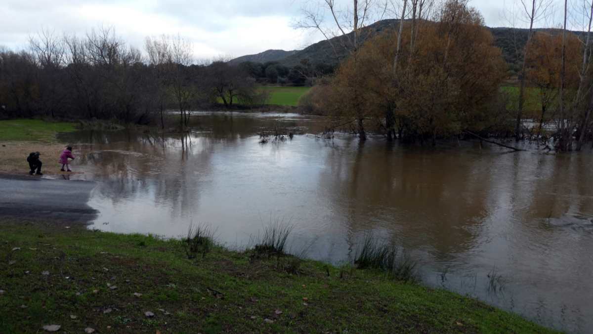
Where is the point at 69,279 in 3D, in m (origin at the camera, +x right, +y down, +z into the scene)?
(-3.08, 1.53, 5.78)

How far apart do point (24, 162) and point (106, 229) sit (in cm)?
1122

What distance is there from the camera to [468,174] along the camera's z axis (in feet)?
67.9

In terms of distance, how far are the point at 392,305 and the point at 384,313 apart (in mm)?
401

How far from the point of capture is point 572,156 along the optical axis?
86.8 ft

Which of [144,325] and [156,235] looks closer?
[144,325]

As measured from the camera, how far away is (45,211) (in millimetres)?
11938

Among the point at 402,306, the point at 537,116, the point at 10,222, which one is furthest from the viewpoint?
the point at 537,116

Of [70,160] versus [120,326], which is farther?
[70,160]

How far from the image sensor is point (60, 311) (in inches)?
197

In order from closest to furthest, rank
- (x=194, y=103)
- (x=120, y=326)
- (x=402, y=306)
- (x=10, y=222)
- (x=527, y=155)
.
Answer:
(x=120, y=326)
(x=402, y=306)
(x=10, y=222)
(x=527, y=155)
(x=194, y=103)

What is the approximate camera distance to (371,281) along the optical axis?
7.72 meters

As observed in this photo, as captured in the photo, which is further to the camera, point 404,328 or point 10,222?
point 10,222

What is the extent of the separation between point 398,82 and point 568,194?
13758 millimetres

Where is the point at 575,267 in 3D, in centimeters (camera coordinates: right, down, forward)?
(641, 230, 979)

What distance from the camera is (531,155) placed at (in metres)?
27.1

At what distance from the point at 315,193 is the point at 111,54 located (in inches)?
1620

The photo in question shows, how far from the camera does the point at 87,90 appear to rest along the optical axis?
40875 millimetres

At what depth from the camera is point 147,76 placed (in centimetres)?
4191

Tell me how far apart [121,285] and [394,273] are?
16.9 feet

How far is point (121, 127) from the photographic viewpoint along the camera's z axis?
132ft

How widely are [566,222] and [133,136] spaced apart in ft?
102

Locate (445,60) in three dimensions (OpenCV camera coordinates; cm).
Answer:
(1005, -716, 2862)
